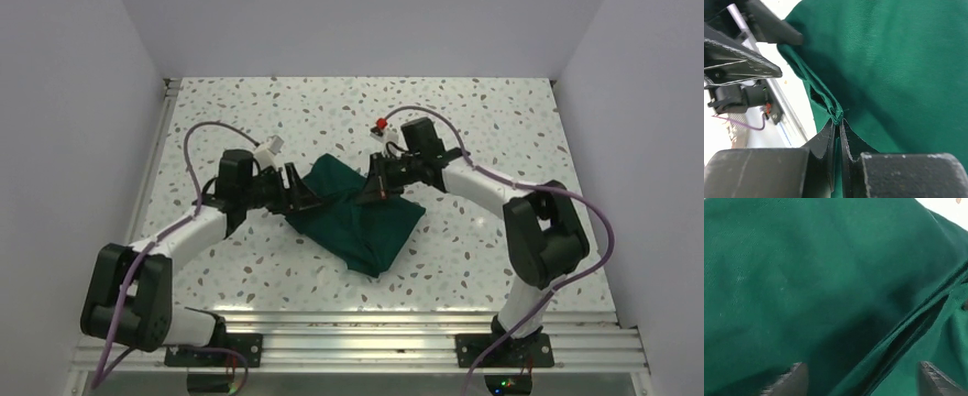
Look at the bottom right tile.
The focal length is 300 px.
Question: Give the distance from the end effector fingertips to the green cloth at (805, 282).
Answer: Approximately 5.8 centimetres.

